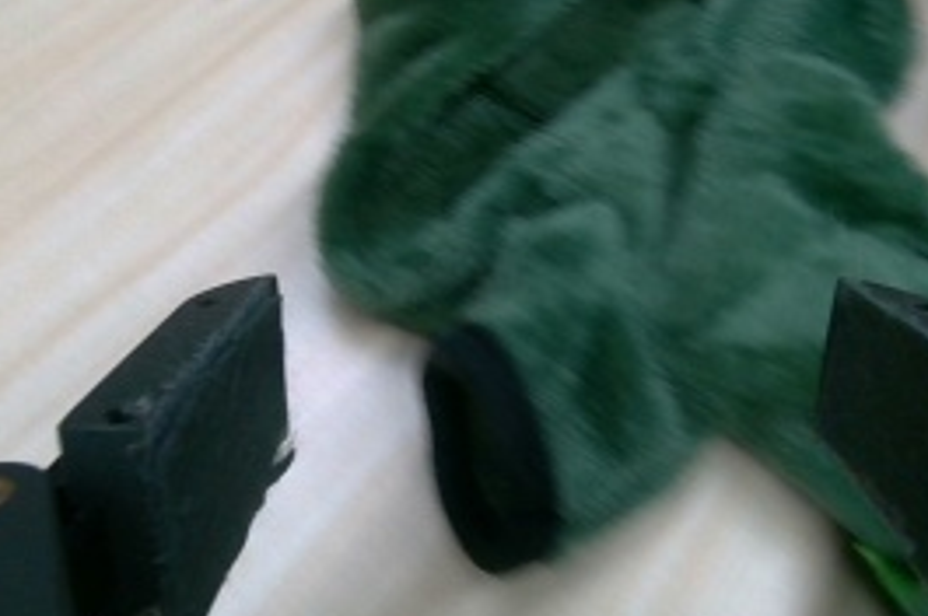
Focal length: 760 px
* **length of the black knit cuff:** 1.9 inches
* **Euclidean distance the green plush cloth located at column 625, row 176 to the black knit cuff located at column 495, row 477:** 2.9 inches
